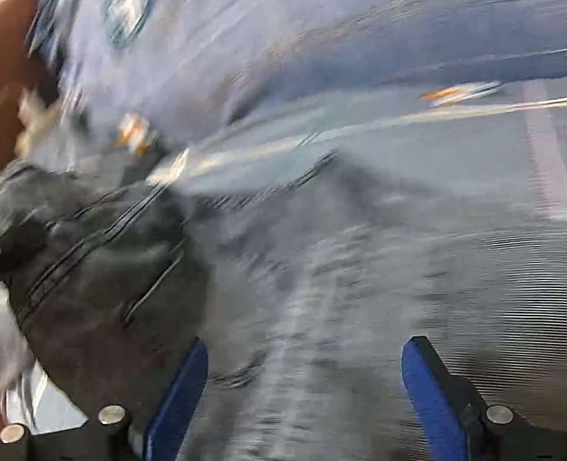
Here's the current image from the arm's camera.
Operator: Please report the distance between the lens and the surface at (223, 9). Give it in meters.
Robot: 0.44 m
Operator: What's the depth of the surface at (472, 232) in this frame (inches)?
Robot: 8 in
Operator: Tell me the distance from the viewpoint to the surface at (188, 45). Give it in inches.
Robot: 19 in
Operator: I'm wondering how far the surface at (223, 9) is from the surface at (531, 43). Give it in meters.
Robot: 0.40 m
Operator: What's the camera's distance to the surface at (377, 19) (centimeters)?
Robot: 37 cm
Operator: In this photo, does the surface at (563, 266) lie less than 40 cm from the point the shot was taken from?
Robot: yes
